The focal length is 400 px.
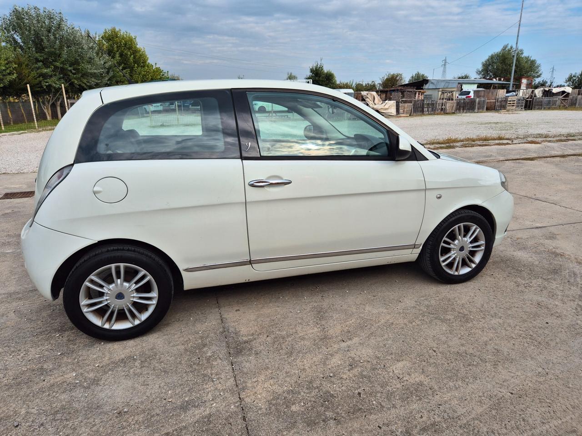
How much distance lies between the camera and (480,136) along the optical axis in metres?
13.9

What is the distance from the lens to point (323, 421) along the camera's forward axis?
212 cm

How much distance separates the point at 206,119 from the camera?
2836 mm

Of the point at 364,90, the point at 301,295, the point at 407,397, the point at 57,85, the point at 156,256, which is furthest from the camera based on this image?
the point at 364,90

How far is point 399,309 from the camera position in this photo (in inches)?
126

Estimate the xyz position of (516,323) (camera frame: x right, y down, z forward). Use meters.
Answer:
(1.67, 0.78, 2.97)

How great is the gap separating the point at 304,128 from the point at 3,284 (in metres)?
3.05

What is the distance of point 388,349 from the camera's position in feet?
8.85

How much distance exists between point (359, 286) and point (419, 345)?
0.93 metres

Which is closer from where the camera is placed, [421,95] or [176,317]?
[176,317]

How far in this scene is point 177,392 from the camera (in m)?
2.32

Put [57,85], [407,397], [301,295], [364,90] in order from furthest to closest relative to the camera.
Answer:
[364,90]
[57,85]
[301,295]
[407,397]

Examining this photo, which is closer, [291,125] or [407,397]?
[407,397]

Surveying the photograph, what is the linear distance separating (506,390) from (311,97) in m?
2.36

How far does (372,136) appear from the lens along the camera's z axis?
10.5 ft

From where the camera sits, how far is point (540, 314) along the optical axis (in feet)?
10.1

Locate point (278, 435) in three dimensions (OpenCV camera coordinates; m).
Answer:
(-0.06, 1.10, 2.03)

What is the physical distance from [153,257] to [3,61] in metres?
26.3

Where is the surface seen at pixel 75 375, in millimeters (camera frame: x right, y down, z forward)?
(-1324, 969, 2465)

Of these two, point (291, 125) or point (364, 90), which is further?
point (364, 90)

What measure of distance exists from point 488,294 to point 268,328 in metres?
1.91

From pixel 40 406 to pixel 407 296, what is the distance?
2671mm

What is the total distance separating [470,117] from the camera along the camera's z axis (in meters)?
26.3
